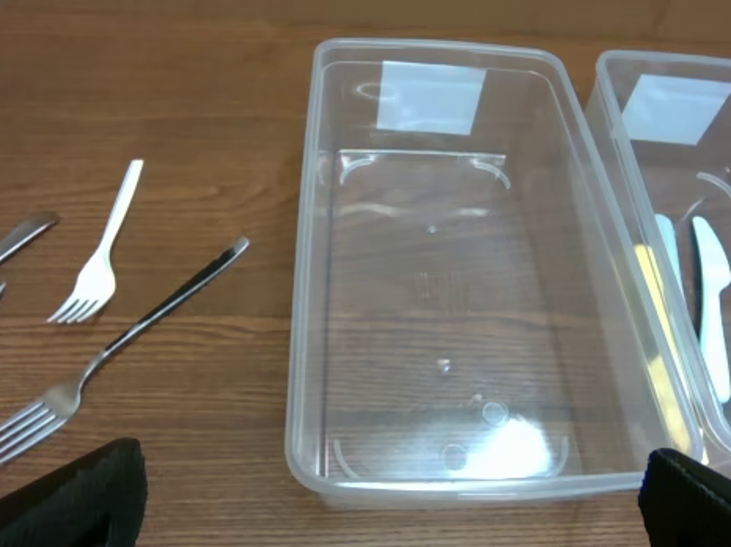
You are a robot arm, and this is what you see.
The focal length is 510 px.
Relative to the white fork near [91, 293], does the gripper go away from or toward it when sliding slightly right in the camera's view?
Away from.
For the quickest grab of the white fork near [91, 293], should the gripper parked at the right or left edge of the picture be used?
Left.
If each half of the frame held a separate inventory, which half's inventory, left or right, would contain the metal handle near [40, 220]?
Left.
